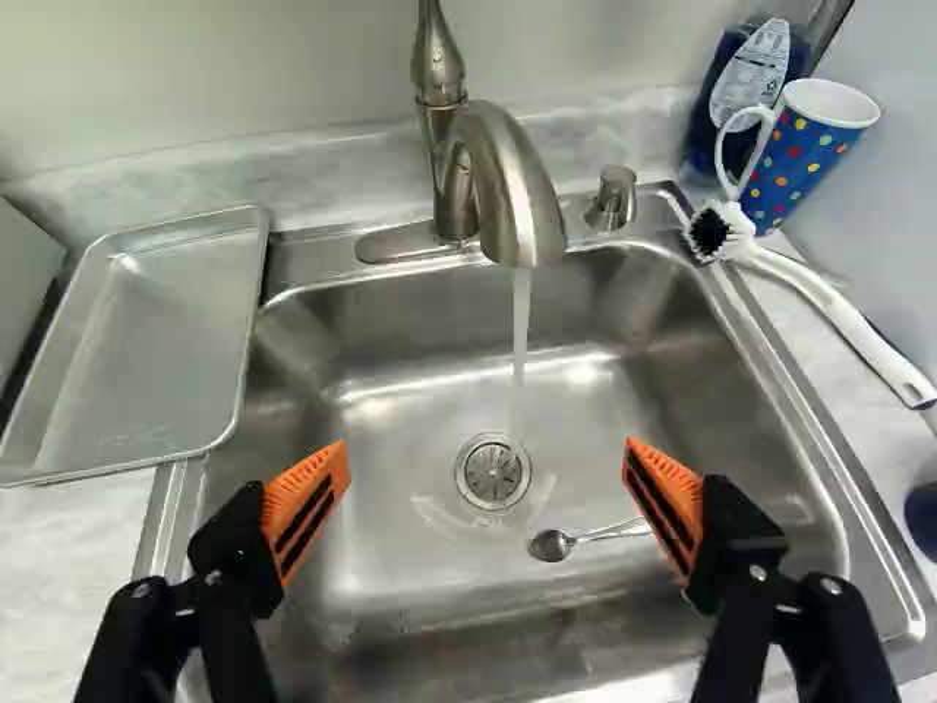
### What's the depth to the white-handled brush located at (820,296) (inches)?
14.3 in

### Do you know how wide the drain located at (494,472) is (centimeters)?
11.1 cm

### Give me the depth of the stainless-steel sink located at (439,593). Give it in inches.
17.5 in

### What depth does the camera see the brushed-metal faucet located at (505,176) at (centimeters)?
19.2 cm

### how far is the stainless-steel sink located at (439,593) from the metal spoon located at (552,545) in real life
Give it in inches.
6.2 in

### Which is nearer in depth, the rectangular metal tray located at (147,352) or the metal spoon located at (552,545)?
the rectangular metal tray

